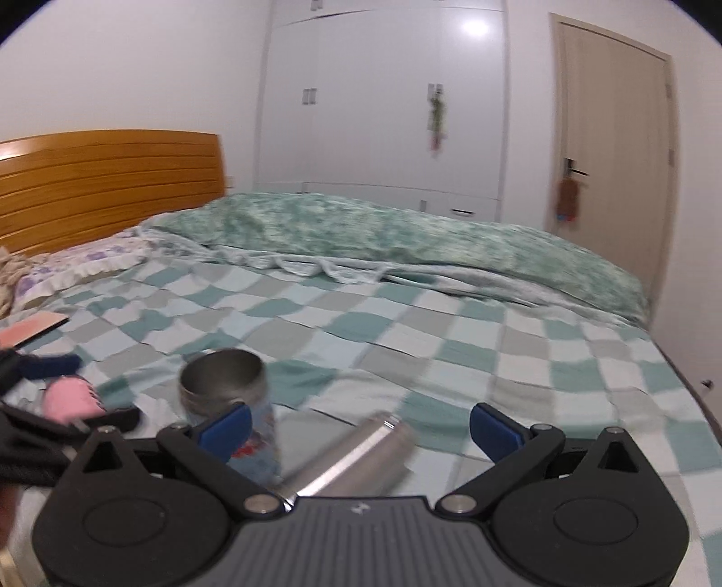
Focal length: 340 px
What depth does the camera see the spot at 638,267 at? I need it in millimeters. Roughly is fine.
1510 millimeters
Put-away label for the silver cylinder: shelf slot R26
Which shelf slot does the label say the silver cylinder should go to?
Shelf slot R26
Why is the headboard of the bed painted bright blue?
The headboard isn't blue; it is an orange-brown wood colour.
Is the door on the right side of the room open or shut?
The door is shut.
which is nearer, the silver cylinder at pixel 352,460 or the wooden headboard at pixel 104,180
the silver cylinder
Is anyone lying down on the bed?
No, nobody is.
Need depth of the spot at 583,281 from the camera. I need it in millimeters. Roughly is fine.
733 millimeters
